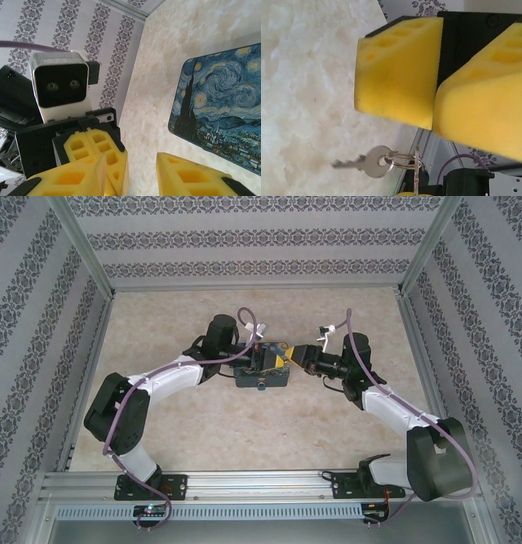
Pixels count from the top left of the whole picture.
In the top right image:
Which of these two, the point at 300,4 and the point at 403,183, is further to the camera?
the point at 403,183

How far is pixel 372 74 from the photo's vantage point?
98 millimetres

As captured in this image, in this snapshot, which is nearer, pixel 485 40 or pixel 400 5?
pixel 485 40

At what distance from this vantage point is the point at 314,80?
1.137 ft

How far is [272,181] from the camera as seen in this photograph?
26.7cm

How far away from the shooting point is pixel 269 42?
0.994 ft

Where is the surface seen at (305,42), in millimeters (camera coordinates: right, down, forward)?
(-106, -68, 348)

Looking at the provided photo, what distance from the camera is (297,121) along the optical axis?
312 mm

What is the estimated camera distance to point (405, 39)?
4.62 inches

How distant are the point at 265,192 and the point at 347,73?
0.201 m

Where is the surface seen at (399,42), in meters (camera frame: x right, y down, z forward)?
(0.004, -0.023, 0.115)

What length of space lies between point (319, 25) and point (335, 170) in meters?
0.194

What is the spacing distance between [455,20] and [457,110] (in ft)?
0.271

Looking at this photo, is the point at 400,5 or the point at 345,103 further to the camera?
the point at 400,5

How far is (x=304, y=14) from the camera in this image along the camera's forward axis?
35.9cm

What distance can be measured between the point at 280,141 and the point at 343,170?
98mm

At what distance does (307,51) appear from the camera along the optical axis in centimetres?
34.8
